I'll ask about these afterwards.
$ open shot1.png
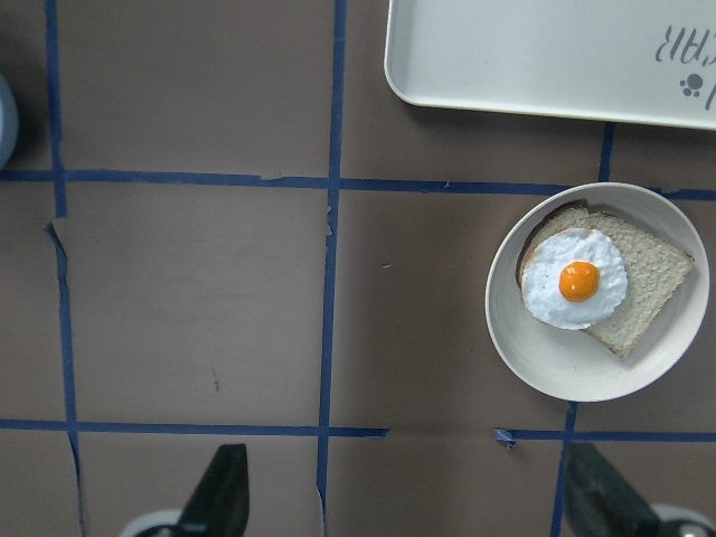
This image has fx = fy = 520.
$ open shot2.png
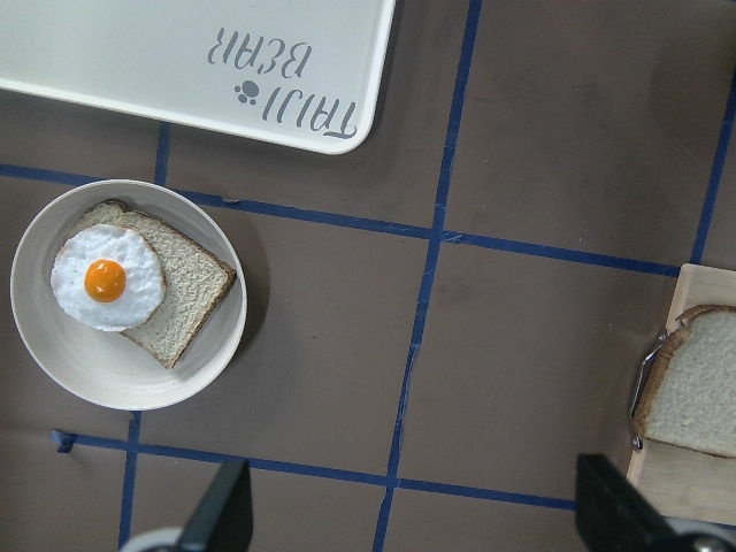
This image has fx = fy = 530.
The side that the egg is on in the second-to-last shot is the right.
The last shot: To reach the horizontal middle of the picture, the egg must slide right.
